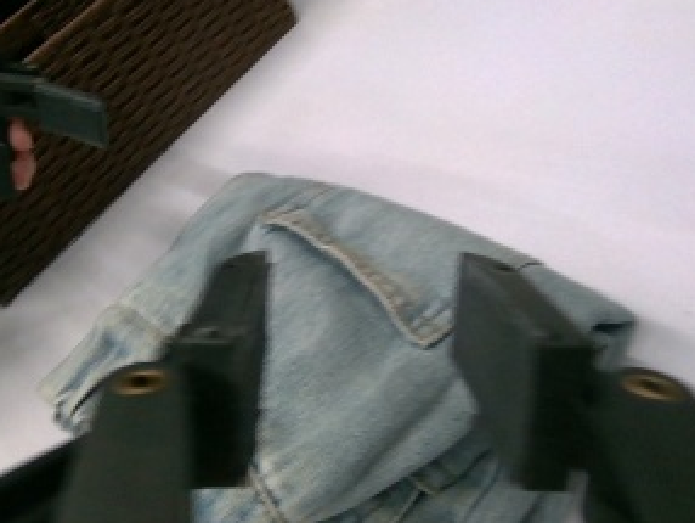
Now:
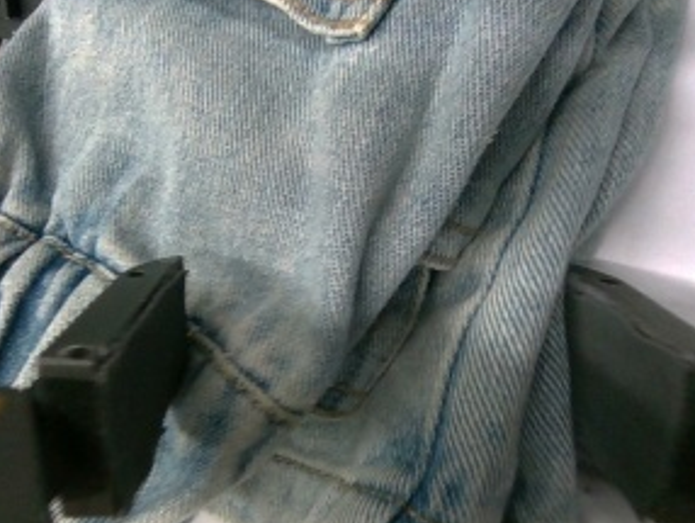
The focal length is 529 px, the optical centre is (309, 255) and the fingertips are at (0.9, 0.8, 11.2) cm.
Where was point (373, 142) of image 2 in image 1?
[406, 398]
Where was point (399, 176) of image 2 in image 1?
[415, 422]
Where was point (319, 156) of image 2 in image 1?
[374, 391]
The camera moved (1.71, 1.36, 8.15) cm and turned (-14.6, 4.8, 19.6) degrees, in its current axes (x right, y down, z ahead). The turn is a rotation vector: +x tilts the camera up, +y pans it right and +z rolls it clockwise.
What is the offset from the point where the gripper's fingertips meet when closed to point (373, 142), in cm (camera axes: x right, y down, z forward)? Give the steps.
In image 1: (406, 398)
Lens distortion: small
Corrected for the turn = (406, 398) rotated by (14.6, -4.8, -19.6) degrees = (377, 230)
Disparity in y = 230 − 142 = 88 px
Pixels from centre = 230 − 255 = -25 px
Depth = (focal length × move down − pixels from centre × move ahead) / disparity = (529 × 1.36 − (-25) × 8.15) / 88 = (719.44 − (-203.75)) / 88 = 923.19 / 88 = 10.5 cm
Right of the camera = (x − centre x) × depth / focal length = (373 − 309) × 10.5 / 529 = 1.3 cm
Down from the camera = (y − centre y) × depth / focal length = (142 − 255) × 10.5 / 529 = -2.2 cm
From the fingertips = (right, down, depth) − fingertips = (1.3, -2.2, 10.5) − (0.9, 0.8, 11.2) = (0.4, -3.0, -0.7) cm
Is that point where the fingertips would close? no
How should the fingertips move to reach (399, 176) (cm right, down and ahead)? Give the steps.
In image 1: (415, 422)
Lens distortion: small
Corrected for the turn = (415, 422) rotated by (14.6, -4.8, -19.6) degrees = (392, 248)
Disparity in y = 248 − 176 = 72 px
Pixels from centre = 248 − 255 = -7 px
Depth = (focal length × move down − pixels from centre × move ahead) / disparity = (529 × 1.36 − (-7) × 8.15) / 72 = (719.44 − (-57.05)) / 72 = 776.49 / 72 = 10.8 cm
Right of the camera = (x − centre x) × depth / focal length = (399 − 309) × 10.8 / 529 = 1.8 cm
Down from the camera = (y − centre y) × depth / focal length = (176 − 255) × 10.8 / 529 = -1.6 cm
From the fingertips = (right, down, depth) − fingertips = (1.8, -1.6, 10.8) − (0.9, 0.8, 11.2) = (0.9, -2.4, -0.4) cm
Is that point where the fingertips would close? no
